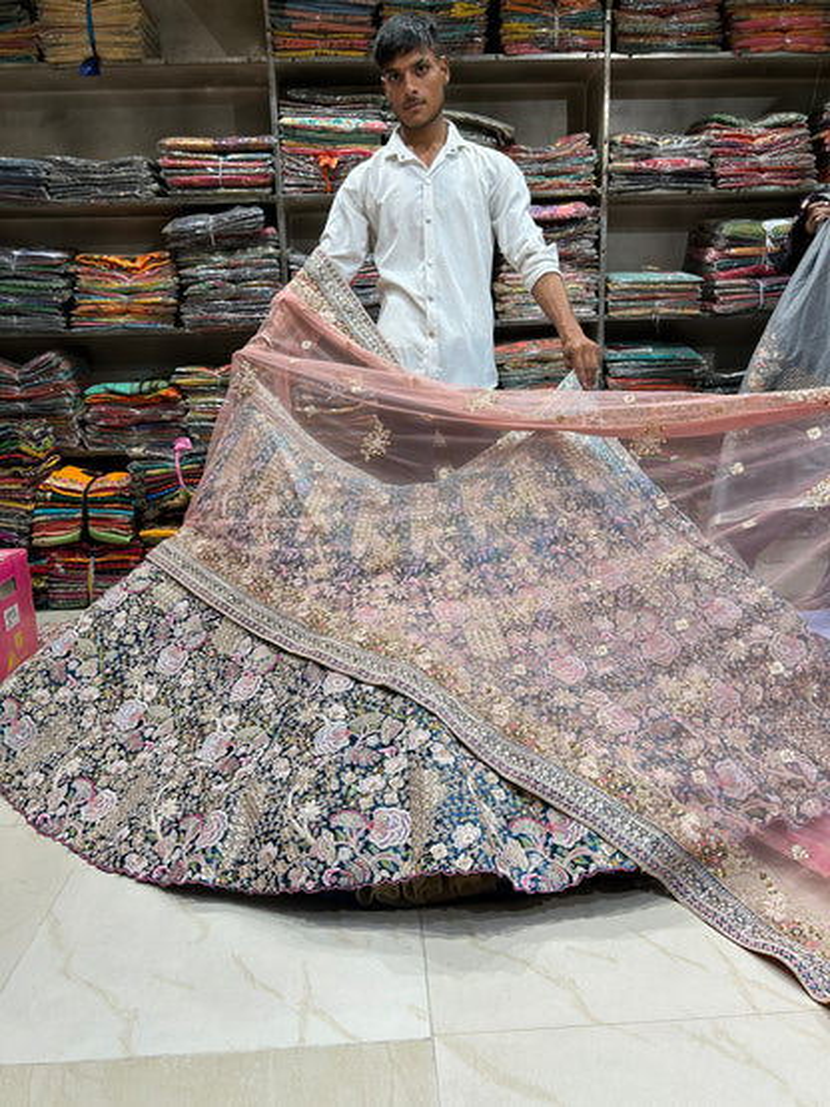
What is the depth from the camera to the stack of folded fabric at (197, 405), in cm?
356.8
